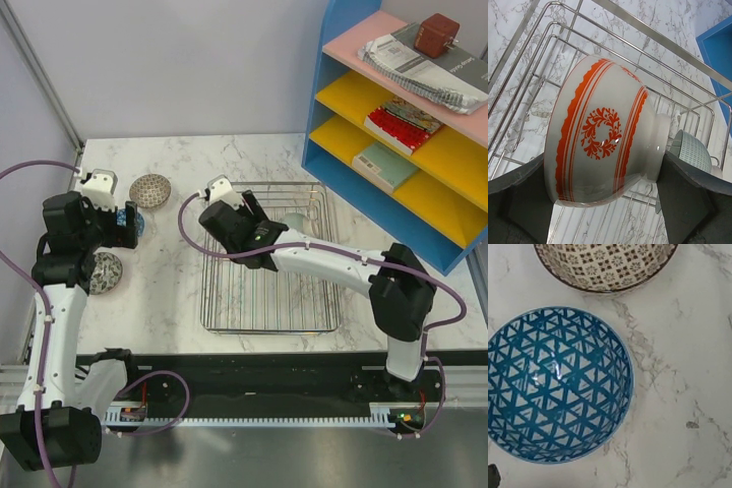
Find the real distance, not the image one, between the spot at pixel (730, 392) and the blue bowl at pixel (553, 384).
5.8 inches
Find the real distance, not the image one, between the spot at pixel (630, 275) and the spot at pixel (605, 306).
1.3 inches
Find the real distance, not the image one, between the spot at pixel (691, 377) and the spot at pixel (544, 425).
5.0 inches
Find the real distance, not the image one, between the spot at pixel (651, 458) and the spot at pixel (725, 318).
5.3 inches
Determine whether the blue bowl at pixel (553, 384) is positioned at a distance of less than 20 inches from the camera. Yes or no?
yes
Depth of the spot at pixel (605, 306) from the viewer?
15.9 inches
